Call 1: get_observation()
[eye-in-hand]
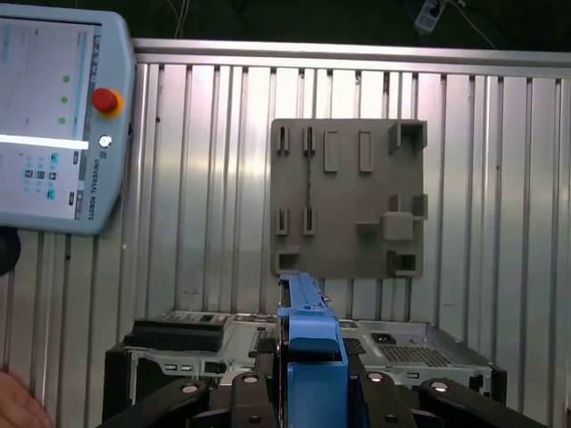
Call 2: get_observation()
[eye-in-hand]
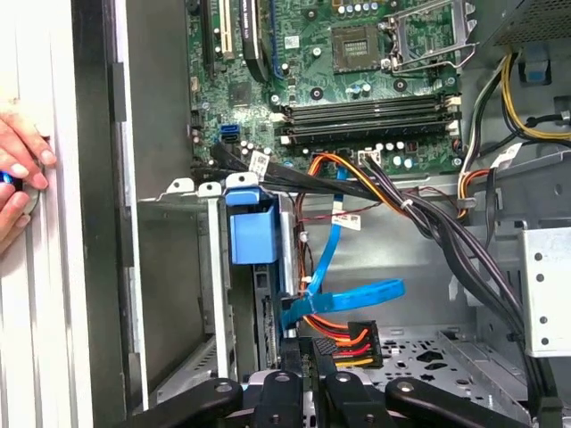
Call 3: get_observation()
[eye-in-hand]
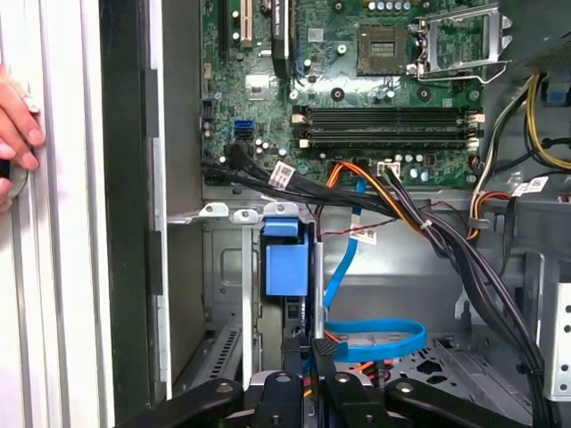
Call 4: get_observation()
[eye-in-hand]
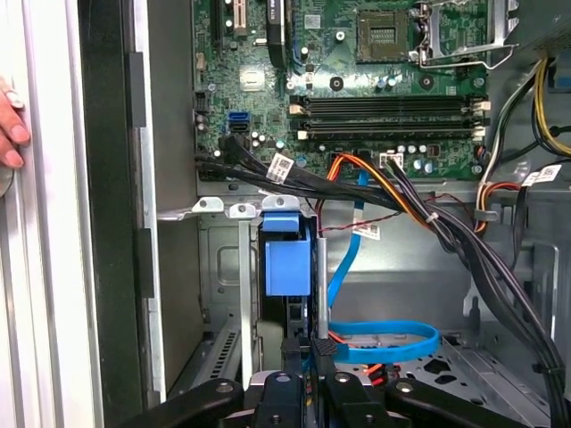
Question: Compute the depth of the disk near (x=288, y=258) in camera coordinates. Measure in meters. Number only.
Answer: 0.167

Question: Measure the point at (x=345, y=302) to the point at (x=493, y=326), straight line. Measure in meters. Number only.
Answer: 0.124

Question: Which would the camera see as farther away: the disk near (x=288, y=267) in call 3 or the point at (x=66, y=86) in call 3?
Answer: point at (x=66, y=86) in call 3

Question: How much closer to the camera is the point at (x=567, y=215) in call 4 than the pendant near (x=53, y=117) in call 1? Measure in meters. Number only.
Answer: 0.260

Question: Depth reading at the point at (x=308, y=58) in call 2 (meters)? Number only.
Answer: 0.326

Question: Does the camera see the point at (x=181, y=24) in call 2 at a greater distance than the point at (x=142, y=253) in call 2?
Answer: yes

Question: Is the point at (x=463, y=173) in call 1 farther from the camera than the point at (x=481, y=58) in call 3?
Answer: yes

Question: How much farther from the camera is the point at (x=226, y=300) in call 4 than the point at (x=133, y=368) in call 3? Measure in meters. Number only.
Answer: 0.157

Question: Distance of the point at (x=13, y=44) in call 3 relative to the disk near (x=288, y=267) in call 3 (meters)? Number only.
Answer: 0.359

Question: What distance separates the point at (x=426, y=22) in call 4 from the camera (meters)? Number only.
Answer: 0.285

